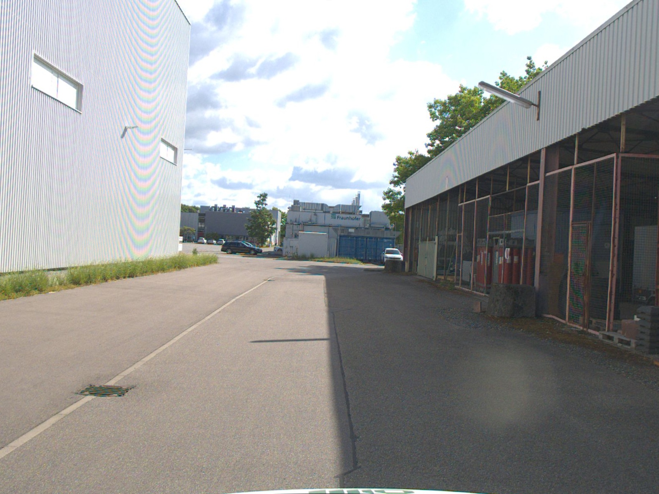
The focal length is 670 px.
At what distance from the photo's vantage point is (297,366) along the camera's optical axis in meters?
8.77

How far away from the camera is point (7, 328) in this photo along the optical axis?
34.4 ft

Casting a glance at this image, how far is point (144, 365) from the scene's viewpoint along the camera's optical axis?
28.3 feet

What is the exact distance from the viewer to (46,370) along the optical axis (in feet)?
25.9

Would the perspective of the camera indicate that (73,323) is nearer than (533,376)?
No

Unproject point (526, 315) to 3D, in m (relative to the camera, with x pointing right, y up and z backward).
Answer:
(4.55, -1.51, -15.34)

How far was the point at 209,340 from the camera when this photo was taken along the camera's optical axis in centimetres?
1086

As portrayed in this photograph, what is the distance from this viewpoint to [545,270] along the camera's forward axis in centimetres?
1584

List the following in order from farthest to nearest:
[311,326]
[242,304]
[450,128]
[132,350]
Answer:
[450,128] → [242,304] → [311,326] → [132,350]

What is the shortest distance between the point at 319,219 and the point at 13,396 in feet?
232

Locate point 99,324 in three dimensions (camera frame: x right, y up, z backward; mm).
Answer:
(-4114, -1322, -11861)

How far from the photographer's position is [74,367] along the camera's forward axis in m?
8.20

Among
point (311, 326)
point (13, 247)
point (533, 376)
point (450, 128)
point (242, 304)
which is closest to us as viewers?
point (533, 376)

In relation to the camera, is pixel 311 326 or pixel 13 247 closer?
pixel 311 326

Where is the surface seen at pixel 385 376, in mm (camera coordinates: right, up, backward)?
(677, -1494, -8033)

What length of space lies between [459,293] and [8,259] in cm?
1429

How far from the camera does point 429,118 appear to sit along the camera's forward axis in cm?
5350

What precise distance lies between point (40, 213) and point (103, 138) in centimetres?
653

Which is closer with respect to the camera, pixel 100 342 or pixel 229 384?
pixel 229 384

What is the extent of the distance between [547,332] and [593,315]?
41.4 inches

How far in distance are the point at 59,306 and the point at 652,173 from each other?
23.9m

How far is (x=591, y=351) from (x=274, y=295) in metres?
11.6

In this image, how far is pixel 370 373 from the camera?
8.19 m
